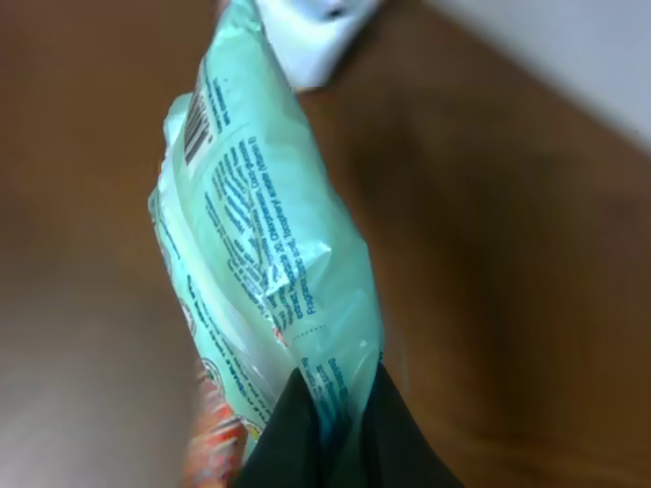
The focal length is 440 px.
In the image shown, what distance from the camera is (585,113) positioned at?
44.0 centimetres

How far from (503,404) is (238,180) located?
0.353 metres

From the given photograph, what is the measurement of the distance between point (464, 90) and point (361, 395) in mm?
394

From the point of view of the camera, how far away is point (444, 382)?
1.167 feet

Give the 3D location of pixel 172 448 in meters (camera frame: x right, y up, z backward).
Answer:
(-0.105, -0.140, -0.303)

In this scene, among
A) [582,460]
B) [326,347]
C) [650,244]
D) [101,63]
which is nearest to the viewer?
[326,347]

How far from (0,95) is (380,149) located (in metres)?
0.292

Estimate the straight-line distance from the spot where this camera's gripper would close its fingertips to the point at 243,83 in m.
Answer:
0.072

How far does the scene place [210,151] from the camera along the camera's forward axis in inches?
3.79

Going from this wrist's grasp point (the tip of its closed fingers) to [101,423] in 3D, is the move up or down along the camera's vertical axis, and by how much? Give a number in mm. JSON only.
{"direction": "down", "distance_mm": 87}

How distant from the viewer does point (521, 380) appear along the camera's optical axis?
14.65 inches

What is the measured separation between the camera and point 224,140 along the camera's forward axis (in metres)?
0.094

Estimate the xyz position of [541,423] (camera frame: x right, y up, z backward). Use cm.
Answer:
(18.3, -15.2, -36.9)

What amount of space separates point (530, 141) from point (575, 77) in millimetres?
74

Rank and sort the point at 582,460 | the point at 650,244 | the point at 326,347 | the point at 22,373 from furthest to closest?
the point at 650,244 > the point at 582,460 > the point at 22,373 > the point at 326,347

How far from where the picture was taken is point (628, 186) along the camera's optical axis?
0.437 metres

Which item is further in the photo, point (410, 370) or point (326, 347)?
point (410, 370)

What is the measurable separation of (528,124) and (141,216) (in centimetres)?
35.9

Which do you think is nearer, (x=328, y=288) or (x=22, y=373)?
(x=328, y=288)

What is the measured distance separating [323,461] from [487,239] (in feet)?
1.132

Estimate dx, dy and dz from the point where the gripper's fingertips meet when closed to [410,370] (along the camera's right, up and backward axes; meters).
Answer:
(0.067, -0.067, -0.256)

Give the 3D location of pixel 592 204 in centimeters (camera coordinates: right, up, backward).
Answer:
(26.0, 3.9, -42.2)

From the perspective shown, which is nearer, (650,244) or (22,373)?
(22,373)

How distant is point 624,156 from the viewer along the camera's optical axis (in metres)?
0.442

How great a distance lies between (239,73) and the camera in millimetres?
96

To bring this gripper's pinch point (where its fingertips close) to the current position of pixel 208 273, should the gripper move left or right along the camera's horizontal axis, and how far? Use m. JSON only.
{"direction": "left", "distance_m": 0.028}

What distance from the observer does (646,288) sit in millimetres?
420
